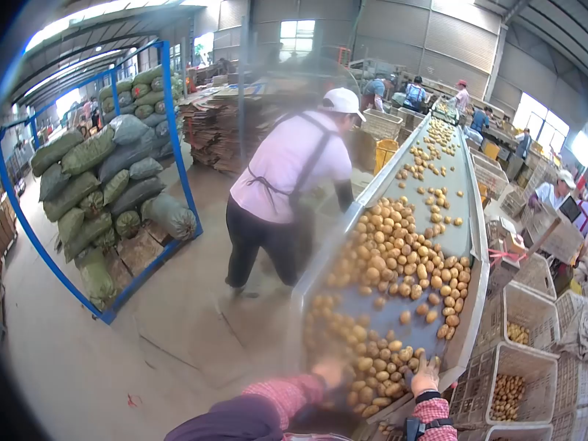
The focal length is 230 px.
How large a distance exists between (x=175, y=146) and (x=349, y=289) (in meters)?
1.532

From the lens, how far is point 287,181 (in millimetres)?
971

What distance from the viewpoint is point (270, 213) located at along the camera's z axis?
0.977m

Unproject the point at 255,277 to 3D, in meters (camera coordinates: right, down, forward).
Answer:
(-0.315, 0.447, 1.759)

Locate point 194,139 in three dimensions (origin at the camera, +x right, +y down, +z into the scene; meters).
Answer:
(-1.273, -1.007, 2.536)

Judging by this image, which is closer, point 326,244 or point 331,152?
point 326,244

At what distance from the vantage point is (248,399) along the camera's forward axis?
1.008 ft

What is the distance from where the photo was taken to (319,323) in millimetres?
675

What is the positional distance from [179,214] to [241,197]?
40.43 inches

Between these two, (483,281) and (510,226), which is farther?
(510,226)

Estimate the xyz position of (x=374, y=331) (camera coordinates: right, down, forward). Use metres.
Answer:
(0.244, 0.348, 0.614)

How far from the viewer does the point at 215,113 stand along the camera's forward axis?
2.142 m

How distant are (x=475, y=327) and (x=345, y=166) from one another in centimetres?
87.8

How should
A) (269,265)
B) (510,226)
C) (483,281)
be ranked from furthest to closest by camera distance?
(269,265) > (510,226) > (483,281)

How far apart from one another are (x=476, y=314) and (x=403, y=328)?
26.2cm

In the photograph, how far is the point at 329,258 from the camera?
771 millimetres

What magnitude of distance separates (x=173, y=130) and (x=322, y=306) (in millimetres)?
1525

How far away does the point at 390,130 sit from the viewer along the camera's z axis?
272.0cm

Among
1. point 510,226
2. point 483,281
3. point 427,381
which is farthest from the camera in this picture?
point 510,226

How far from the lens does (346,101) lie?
965 mm

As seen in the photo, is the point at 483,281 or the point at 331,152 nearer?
the point at 483,281

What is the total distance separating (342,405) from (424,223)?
79.3cm

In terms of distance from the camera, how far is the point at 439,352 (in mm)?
546
